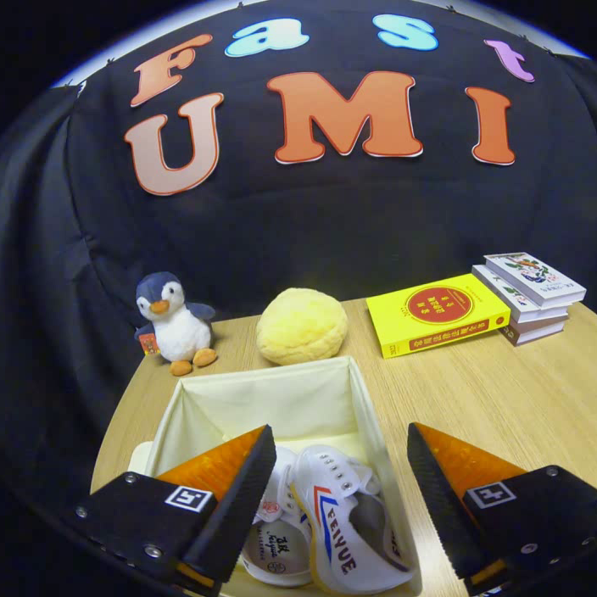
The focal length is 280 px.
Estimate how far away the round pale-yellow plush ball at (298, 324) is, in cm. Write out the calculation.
Physical span ≈ 16.2 cm
Endpoints: (254, 332), (347, 317)
Span in pixels = sqrt((347 - 254)^2 + (332 - 317)^2) = 94 px
Distance from the camera = focal length * physical span / span in pixels = 280 * 16.2 / 94 = 48.3 cm
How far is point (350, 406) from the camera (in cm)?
30.4
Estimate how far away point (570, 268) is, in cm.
74.1
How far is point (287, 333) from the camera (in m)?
0.44
